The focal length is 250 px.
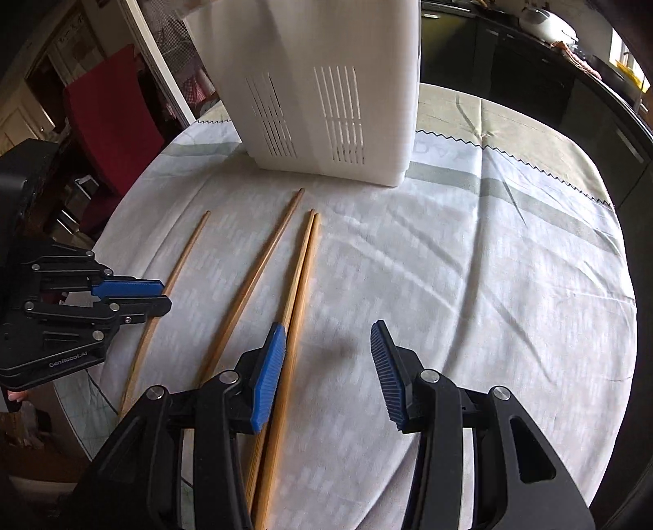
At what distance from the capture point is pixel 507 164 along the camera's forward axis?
17.2 centimetres

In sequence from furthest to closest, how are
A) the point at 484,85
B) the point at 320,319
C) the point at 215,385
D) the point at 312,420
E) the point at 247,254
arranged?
the point at 484,85 → the point at 247,254 → the point at 320,319 → the point at 312,420 → the point at 215,385

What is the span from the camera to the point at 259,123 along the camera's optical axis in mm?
157

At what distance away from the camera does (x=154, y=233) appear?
0.203 metres

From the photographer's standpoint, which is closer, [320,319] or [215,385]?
[215,385]

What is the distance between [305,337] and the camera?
13.9 centimetres

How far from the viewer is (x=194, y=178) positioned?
227 millimetres

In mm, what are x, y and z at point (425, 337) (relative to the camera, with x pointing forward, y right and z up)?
(127, 56, -38)

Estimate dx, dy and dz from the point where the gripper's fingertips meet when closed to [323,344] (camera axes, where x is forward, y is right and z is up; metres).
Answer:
(0.006, -0.002, -0.005)

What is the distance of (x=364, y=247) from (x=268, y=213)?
7.8cm

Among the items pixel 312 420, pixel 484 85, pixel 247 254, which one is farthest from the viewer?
pixel 484 85

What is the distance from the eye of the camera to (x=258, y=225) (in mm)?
181

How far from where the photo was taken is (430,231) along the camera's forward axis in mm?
155

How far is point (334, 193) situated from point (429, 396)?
0.498ft

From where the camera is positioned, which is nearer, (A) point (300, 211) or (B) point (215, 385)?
(B) point (215, 385)

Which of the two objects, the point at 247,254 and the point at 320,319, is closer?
the point at 320,319

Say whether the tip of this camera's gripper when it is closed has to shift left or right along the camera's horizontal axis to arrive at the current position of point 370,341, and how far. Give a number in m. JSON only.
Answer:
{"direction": "right", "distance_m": 0.024}

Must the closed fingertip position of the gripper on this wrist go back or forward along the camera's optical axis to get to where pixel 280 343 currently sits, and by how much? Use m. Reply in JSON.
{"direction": "back", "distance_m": 0.020}

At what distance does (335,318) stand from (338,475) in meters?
0.092

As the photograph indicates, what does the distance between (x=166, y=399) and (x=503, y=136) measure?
33.2cm

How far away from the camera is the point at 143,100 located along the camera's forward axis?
0.688 meters

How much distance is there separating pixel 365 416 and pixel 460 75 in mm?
1809

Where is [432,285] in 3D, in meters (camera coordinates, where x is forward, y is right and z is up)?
(0.139, 0.064, -0.010)

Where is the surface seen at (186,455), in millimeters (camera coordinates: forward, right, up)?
(112, -90, -122)

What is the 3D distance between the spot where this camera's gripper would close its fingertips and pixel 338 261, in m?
0.050

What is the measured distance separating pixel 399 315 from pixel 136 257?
0.769 feet

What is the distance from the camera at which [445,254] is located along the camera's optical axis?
0.146m
